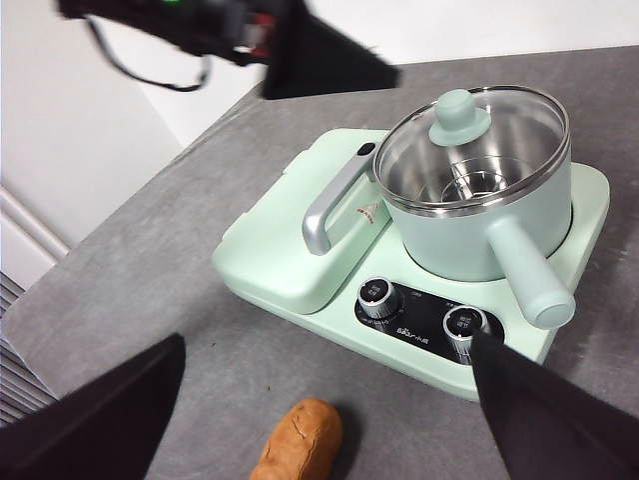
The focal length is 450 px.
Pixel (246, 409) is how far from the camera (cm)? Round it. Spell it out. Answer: forty-five centimetres
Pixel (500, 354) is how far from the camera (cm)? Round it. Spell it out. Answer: eleven centimetres
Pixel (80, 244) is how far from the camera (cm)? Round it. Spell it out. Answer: eighty-six centimetres
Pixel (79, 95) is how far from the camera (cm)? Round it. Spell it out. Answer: one hundred thirty-seven centimetres
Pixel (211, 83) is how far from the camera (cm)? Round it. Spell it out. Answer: one hundred twenty-seven centimetres
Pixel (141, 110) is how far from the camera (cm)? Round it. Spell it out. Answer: one hundred fifty-two centimetres
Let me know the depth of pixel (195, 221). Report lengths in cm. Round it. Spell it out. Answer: seventy-five centimetres
